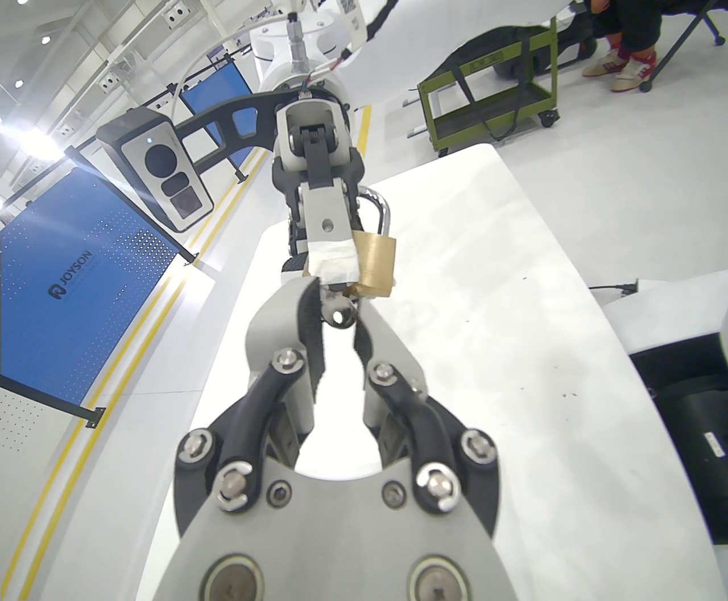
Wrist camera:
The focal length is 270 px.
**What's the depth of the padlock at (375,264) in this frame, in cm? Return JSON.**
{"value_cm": 13.2}

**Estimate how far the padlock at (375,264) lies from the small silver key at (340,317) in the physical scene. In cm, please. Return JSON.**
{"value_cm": 3.2}

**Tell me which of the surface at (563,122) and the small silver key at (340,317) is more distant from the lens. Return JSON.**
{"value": "surface at (563,122)"}

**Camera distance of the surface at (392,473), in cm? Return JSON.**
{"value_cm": 6.1}

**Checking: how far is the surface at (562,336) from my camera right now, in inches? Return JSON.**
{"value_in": 11.2}

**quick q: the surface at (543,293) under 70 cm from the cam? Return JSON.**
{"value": true}

